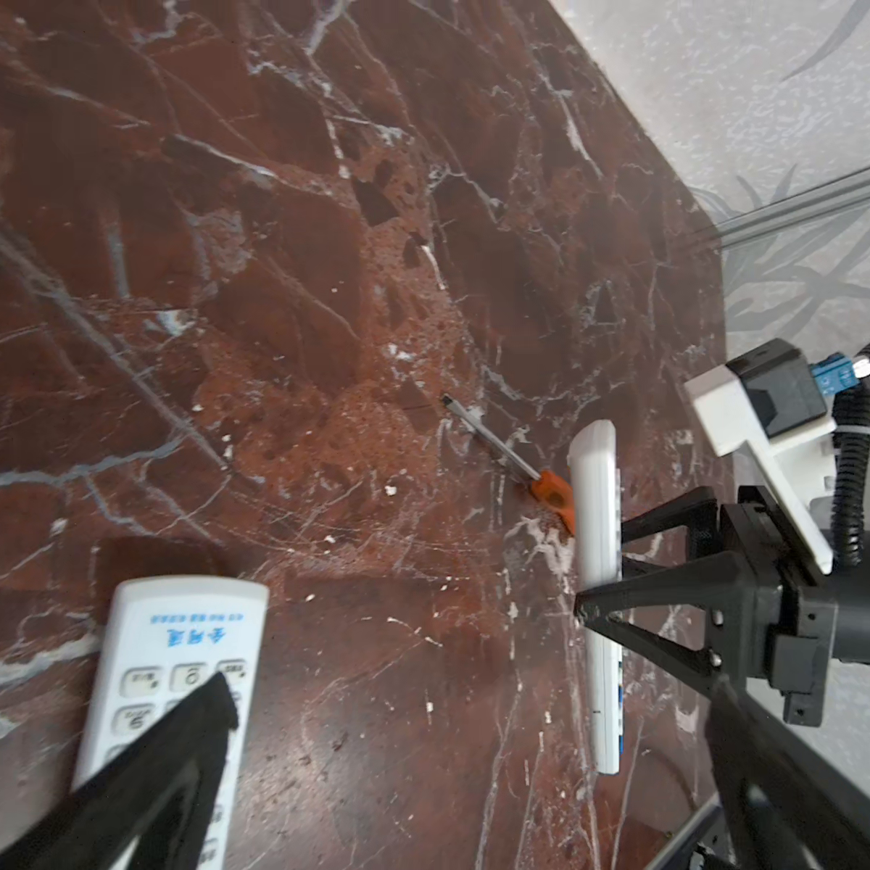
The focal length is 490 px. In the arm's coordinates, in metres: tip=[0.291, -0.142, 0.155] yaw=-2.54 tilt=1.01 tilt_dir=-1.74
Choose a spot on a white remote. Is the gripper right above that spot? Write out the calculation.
White remote: pixel (185, 626)
Where the gripper would land: (211, 635)
Offset right in the picture ≈ -0.008 m
Offset up in the picture ≈ 0.004 m
Picture right, in the arm's axes = (cos(yaw), sin(yaw)) = (cos(-2.54), sin(-2.54)) = (-0.824, -0.566)
Picture up, in the arm's axes = (-sin(yaw), cos(yaw)) = (0.566, -0.824)
Move = offset right * picture right + offset up * picture up = -0.008 * (-0.824, -0.566) + 0.004 * (0.566, -0.824) = (0.009, 0.001) m
New position = tip + move = (0.291, -0.142) + (0.009, 0.001) = (0.300, -0.141) m
Distance to move = sqrt(0.009^2 + 0.001^2) = 0.009 m
Lined up (within 0.02 m)? 0.009 < 0.02, so yes
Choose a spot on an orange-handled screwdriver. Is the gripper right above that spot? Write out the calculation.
Orange-handled screwdriver: pixel (548, 487)
Where the gripper would land: (211, 635)
Offset right in the picture ≈ 0.219 m
Offset up in the picture ≈ 0.062 m
Picture right, in the arm's axes = (cos(yaw), sin(yaw)) = (cos(-2.54), sin(-2.54)) = (-0.824, -0.566)
Picture up, in the arm's axes = (-sin(yaw), cos(yaw)) = (0.566, -0.824)
Move = offset right * picture right + offset up * picture up = 0.219 * (-0.824, -0.566) + 0.062 * (0.566, -0.824) = (-0.145, -0.175) m
New position = tip + move = (0.291, -0.142) + (-0.145, -0.175) = (0.146, -0.317) m
Distance to move = sqrt((-0.145)^2 + (-0.175)^2) = 0.227 m
Lined up (within 0.02 m)? 0.227 >= 0.02, so no
